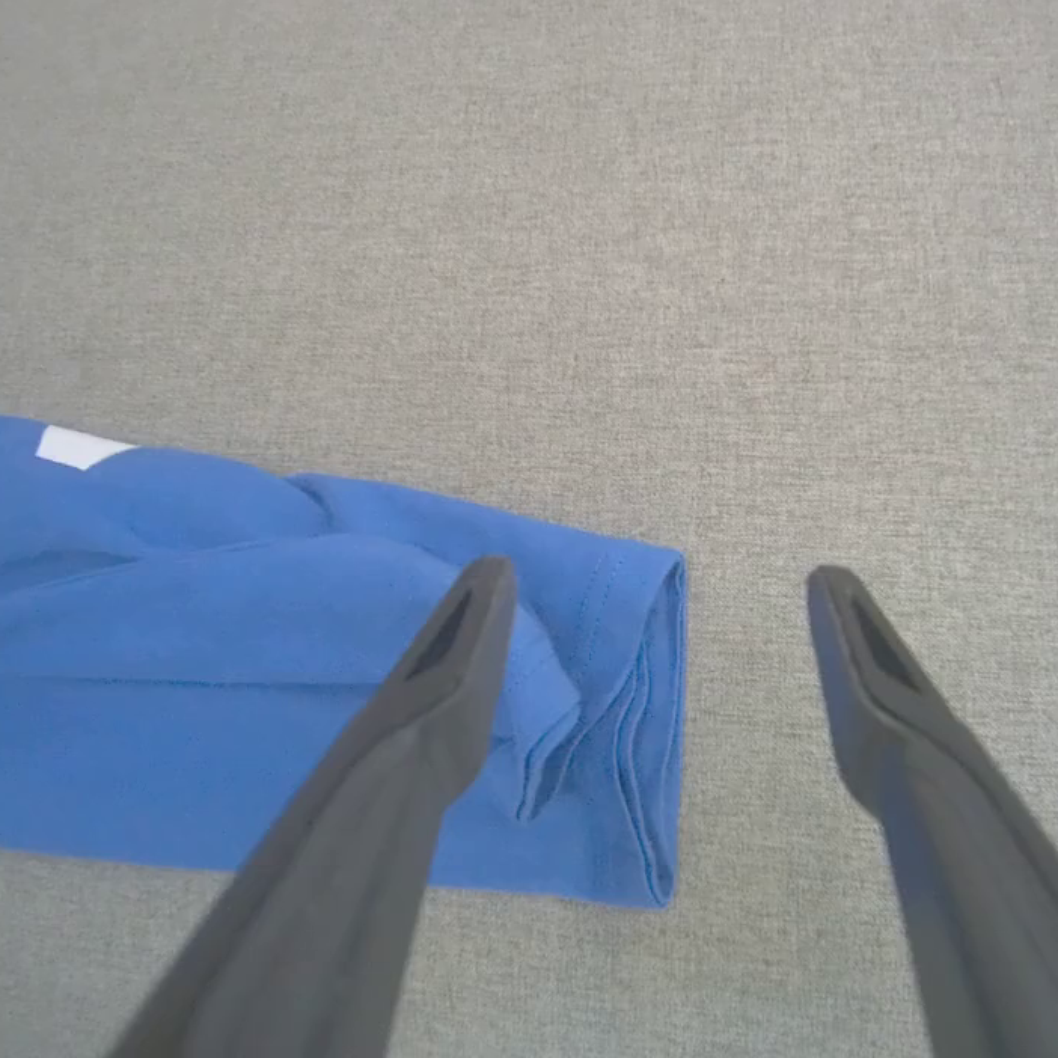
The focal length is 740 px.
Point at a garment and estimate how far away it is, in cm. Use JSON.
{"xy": [59, 626], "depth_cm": 20.6}
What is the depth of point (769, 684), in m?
0.192
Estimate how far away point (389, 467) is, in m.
0.224
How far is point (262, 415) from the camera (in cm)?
23.6
